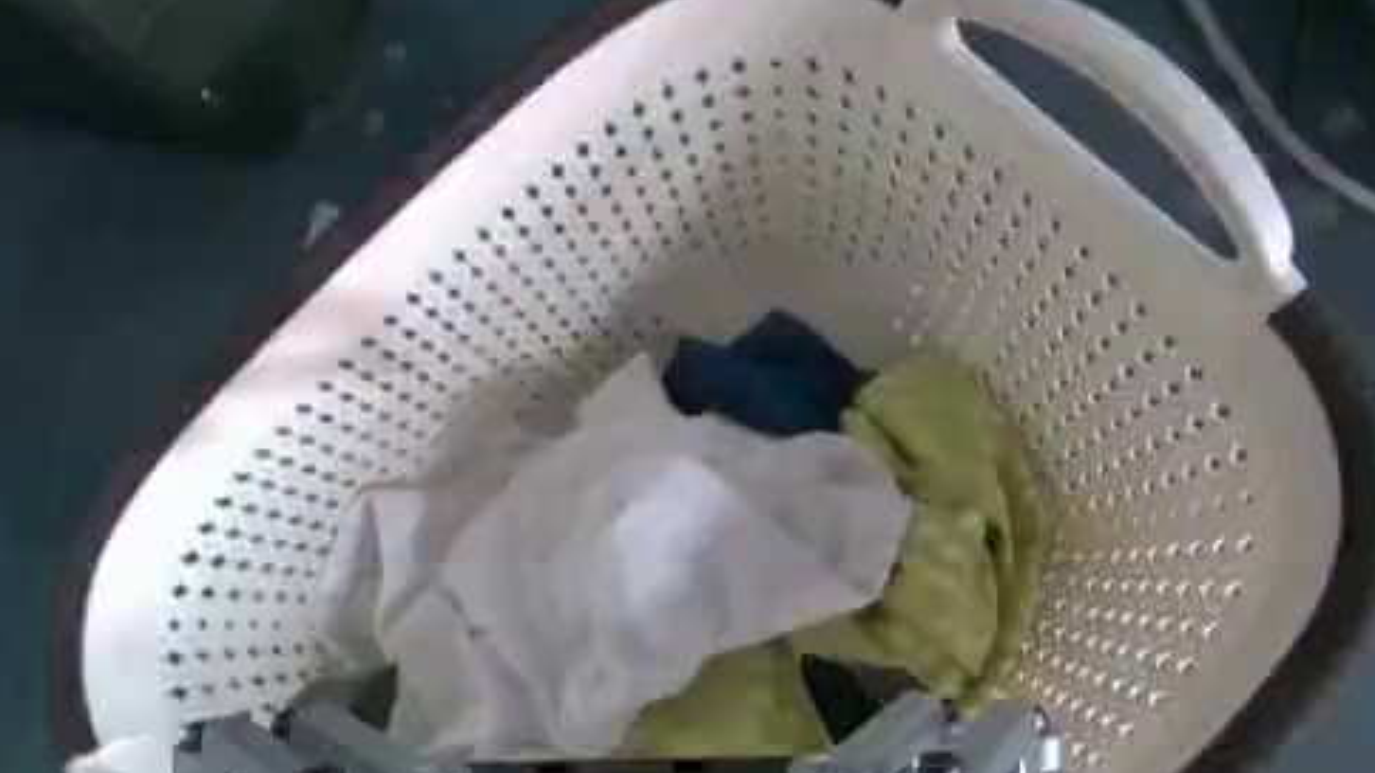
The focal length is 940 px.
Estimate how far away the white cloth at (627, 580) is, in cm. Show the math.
True size ≈ 12.2 cm
Endpoints: (556, 440), (682, 686)
Size in the image = √((682 − 556)² + (686 − 440)²) = 276 px
Distance from the camera = focal length × true size ÷ size in the image = 940 × 12.2 ÷ 276 = 41.6 cm
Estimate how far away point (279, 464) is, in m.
0.393
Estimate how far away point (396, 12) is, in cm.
64.2
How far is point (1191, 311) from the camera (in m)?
0.283
